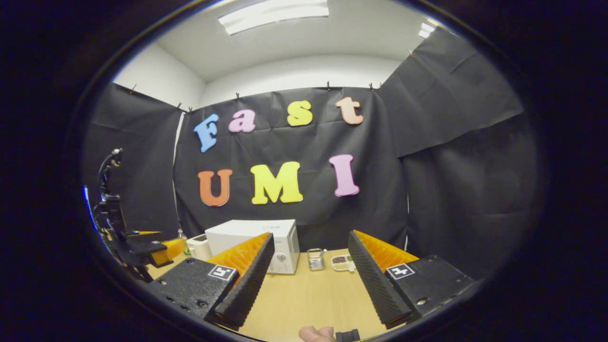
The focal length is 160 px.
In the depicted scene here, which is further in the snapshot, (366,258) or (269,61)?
(269,61)

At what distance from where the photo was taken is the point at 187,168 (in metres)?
1.002

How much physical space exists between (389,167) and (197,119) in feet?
5.579

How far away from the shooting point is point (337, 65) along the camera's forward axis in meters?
1.579

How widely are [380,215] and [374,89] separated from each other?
4.066ft

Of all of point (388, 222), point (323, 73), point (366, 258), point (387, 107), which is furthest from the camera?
point (323, 73)

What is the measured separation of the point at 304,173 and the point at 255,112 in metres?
0.684

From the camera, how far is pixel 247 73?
1.655 metres

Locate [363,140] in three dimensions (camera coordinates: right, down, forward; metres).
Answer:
(0.418, -0.275, 1.012)

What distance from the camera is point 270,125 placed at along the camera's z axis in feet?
3.529

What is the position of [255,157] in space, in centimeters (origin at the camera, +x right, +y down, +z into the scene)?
(-35.9, -13.2, 104.6)

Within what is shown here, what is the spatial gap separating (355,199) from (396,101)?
0.898m

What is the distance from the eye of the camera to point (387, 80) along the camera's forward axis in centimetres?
89.2

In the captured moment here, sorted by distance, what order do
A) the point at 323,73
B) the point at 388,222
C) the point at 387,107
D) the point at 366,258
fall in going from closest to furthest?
the point at 366,258 < the point at 388,222 < the point at 387,107 < the point at 323,73

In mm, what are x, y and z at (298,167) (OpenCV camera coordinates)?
(-49, -51, 1032)

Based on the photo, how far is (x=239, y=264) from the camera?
0.276 feet

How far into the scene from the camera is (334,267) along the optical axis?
577 mm

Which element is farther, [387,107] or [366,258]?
[387,107]

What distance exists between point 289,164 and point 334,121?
19.06 inches

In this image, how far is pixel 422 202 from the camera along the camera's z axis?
0.751m

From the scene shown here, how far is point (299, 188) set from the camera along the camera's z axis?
100.5 centimetres

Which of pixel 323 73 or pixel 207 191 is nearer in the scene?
pixel 207 191

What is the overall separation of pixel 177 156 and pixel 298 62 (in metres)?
2.048
